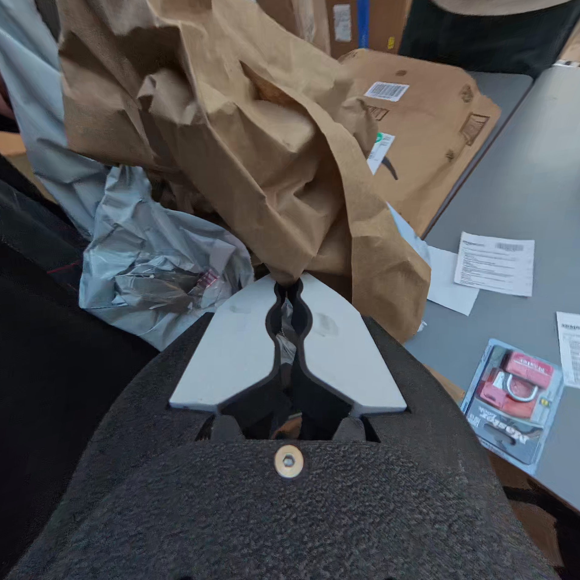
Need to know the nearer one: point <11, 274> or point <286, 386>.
point <11, 274>

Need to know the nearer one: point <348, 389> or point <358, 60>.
point <348, 389>

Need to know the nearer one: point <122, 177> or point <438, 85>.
point <122, 177>

